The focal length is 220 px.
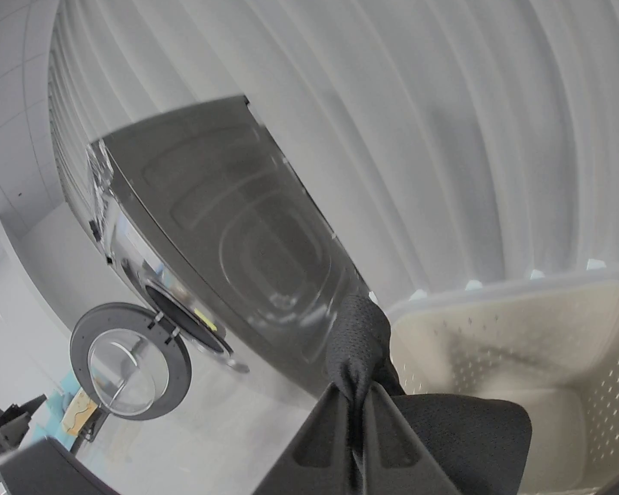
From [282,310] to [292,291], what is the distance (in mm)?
51

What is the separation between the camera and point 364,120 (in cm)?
43.4

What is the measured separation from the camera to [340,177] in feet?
1.938

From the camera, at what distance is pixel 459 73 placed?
0.283 meters

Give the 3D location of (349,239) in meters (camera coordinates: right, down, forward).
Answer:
(0.119, -0.025, 0.657)

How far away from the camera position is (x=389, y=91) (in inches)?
16.00

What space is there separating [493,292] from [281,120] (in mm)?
586

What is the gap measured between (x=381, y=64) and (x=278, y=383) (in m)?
0.762

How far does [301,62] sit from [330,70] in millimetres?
125

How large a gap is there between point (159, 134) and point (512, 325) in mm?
660

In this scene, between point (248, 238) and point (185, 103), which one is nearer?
point (248, 238)

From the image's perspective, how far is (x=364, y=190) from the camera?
1.973 feet

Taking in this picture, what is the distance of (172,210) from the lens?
351 millimetres

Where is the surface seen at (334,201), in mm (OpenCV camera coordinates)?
(69, -129, 616)

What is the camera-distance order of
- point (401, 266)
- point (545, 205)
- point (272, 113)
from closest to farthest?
point (545, 205), point (272, 113), point (401, 266)

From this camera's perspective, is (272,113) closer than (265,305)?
No

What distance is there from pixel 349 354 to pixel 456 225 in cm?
58.1

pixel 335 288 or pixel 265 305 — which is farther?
pixel 335 288

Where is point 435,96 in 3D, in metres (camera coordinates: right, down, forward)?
(0.238, -0.311, 0.355)

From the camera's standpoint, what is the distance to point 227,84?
0.578 m

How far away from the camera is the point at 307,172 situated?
58.9cm

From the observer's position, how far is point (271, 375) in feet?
1.531

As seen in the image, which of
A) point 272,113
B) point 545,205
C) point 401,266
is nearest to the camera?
point 545,205
